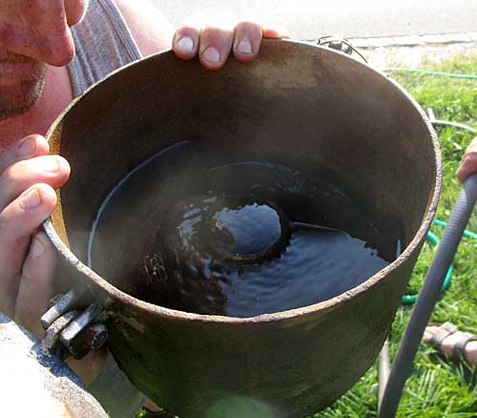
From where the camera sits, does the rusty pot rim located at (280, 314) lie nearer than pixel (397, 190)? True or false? true
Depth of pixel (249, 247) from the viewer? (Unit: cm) Approximately 73.8 cm.
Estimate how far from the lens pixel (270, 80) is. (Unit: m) 0.782 m.
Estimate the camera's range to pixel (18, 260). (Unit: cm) About 67.2 cm from the camera.
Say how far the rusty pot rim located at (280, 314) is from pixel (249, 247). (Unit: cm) It's about 19.2 cm.
